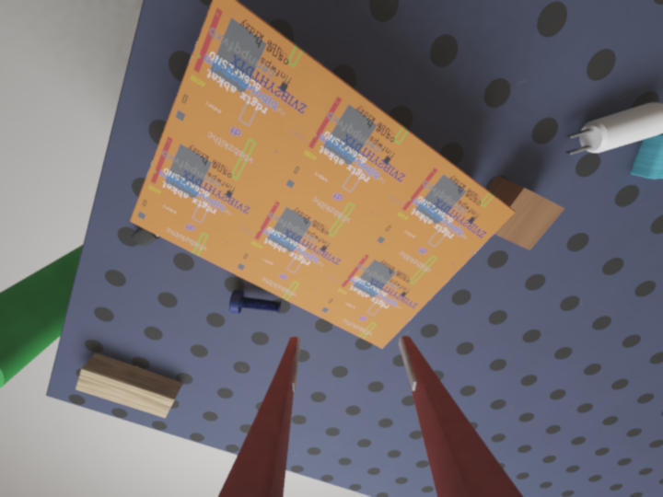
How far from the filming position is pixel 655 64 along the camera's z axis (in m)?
0.219

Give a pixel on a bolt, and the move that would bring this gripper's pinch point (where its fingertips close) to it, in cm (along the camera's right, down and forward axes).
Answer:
[250, 303], offset (-8.9, 1.2, 15.7)

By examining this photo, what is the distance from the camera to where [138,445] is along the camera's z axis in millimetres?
1490

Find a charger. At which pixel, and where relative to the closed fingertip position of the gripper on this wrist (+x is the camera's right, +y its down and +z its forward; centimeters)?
(620, 129), offset (20.1, -12.9, 7.7)

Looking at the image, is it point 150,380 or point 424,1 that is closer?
point 424,1

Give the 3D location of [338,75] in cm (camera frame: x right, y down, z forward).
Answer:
(0.5, -12.9, 22.0)

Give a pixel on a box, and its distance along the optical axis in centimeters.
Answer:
(308, 183), 18.6 centimeters

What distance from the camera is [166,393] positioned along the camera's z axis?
0.345 metres

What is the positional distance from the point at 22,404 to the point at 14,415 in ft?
0.352

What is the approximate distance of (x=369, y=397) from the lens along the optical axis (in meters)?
0.381

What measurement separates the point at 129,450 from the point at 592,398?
1.959 meters

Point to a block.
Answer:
(128, 385)

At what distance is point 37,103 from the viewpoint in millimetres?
800

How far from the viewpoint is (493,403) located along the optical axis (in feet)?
1.273

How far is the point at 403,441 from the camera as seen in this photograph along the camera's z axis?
0.423 metres

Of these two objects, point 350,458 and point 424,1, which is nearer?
point 424,1

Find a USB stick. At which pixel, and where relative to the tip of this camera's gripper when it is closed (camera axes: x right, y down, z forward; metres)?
(144, 236), offset (-0.178, -0.053, 0.129)

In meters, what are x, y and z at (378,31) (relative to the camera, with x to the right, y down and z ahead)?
(0.034, -0.153, 0.209)

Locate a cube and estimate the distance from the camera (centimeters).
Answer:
[527,213], 22.9 centimeters

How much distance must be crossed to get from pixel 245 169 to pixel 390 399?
13.50 inches

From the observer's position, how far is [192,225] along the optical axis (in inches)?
7.80

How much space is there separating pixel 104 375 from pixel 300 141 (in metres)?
0.345

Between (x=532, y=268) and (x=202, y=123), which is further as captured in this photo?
(x=532, y=268)
